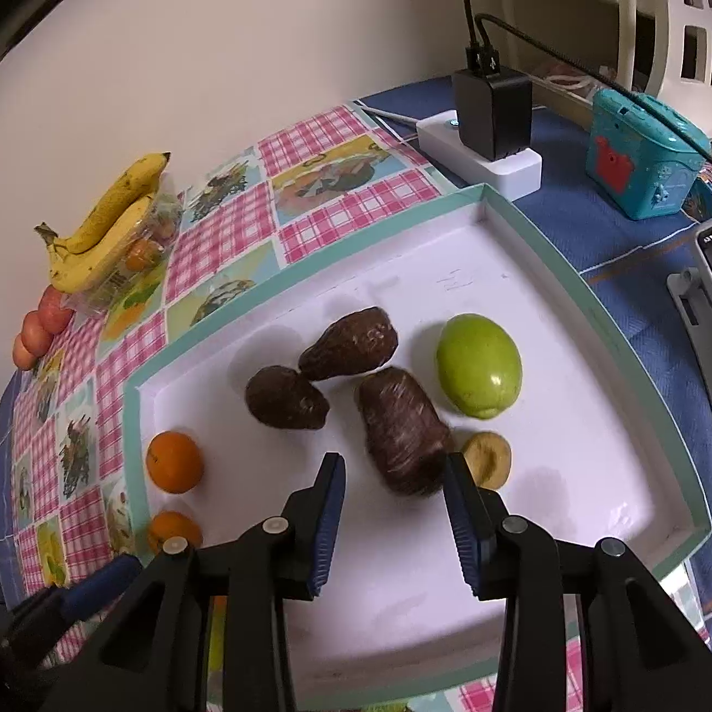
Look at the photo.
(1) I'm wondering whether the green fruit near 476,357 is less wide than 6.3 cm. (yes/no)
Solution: yes
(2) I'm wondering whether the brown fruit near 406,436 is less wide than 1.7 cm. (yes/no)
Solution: no
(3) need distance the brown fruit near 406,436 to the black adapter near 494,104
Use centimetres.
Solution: I'd say 19.5 cm.
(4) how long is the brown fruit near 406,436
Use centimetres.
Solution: It comes to about 5.2 cm.
